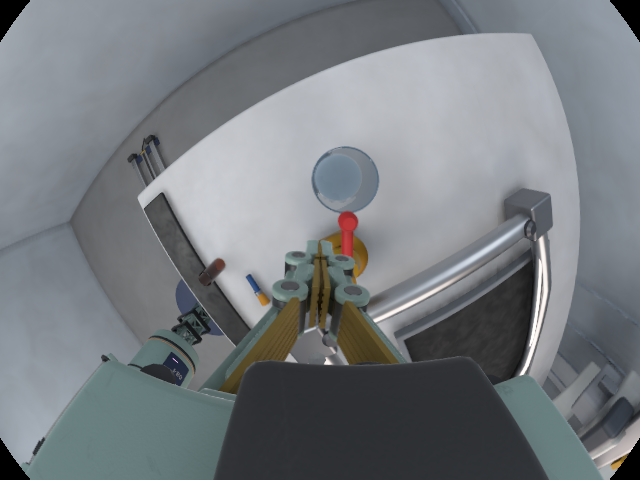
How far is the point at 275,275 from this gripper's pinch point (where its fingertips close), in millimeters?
386

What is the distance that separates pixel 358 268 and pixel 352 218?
0.13m

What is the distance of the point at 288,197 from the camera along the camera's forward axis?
0.51m

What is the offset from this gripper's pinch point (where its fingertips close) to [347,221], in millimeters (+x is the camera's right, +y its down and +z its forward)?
(44, -50, 139)

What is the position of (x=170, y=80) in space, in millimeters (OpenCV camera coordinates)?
(-979, -1044, 993)

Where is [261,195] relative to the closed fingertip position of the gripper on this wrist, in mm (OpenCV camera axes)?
(-134, -125, 303)

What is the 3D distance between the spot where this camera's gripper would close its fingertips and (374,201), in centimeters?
35.3

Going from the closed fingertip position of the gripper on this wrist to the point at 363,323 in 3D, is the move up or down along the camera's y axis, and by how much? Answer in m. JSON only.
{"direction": "down", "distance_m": 0.017}

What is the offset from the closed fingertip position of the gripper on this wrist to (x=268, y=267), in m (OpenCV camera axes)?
(-0.128, 0.048, 0.356)

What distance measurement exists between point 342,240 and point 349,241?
12 millimetres

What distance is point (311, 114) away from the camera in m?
0.45

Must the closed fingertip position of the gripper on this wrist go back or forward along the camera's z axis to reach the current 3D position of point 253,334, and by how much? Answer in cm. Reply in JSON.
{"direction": "back", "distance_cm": 10.8}

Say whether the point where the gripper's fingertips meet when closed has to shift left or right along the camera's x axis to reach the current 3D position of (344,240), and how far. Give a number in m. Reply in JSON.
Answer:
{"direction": "right", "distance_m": 0.042}

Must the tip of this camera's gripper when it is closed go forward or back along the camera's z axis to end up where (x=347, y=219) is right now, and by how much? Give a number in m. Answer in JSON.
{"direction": "forward", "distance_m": 0.138}

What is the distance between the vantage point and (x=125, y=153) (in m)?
1.24

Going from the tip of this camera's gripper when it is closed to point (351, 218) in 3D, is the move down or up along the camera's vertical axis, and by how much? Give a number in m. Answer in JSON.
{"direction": "up", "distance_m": 0.055}

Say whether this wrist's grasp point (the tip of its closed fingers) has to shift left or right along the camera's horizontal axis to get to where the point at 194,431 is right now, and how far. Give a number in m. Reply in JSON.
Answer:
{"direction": "left", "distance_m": 0.020}

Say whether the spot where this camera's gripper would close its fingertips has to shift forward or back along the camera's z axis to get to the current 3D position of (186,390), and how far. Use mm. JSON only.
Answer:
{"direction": "back", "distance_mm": 170}

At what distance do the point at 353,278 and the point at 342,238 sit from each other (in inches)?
2.69

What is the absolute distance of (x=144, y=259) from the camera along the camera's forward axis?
1501 millimetres
